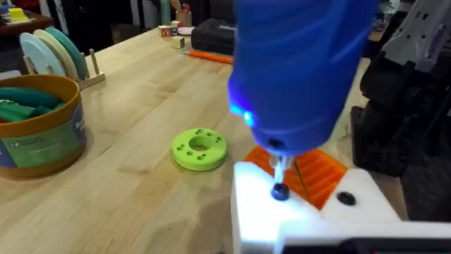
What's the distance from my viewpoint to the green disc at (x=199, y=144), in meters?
approx. 0.427 meters
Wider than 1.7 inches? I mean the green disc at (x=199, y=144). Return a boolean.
true
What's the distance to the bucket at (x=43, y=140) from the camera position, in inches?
approx. 12.9 inches
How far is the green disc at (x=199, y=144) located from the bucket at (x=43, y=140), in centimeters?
approx. 21.5 centimeters
